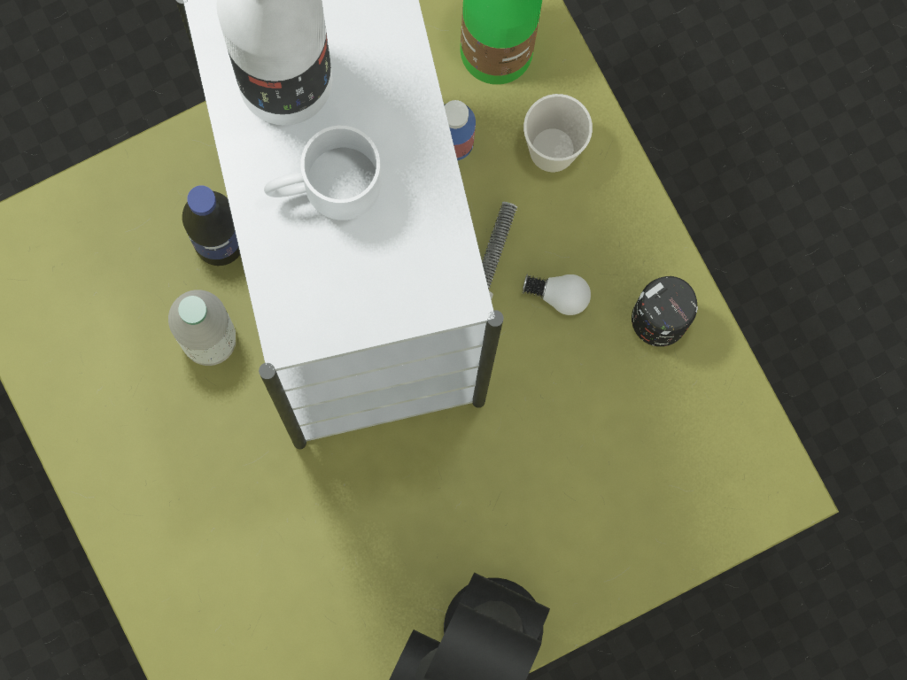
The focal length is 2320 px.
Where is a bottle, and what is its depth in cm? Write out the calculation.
Position in the image: (202, 328)
Edges: (177, 341), (227, 314)
Size in pixels = √((227 − 177)² + (341 − 314)²) = 57 px
Actual size ≈ 6.3 cm
Depth = focal length × actual size ÷ size in pixels = 2320 × 6.3 ÷ 57 = 256.4 cm
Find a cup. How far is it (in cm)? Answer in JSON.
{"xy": [556, 131], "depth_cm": 275.9}
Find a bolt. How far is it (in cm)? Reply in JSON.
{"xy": [498, 241], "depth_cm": 271.7}
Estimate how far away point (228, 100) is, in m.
2.154
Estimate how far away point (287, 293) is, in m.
2.127
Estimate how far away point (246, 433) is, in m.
2.702
